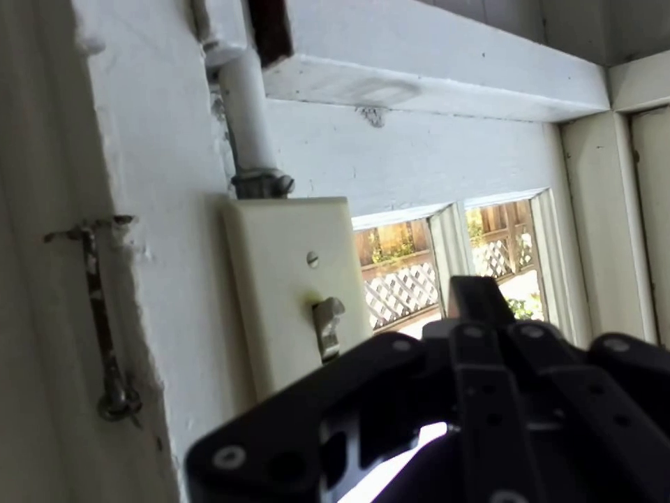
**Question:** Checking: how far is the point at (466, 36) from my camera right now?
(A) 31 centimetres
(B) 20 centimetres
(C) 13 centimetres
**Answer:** (A) 31 centimetres

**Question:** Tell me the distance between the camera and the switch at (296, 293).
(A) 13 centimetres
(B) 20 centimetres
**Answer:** (B) 20 centimetres

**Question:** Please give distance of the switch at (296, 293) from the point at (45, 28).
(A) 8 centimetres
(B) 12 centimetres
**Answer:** (B) 12 centimetres

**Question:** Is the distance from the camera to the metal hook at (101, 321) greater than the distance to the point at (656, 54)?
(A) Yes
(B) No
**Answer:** (B) No

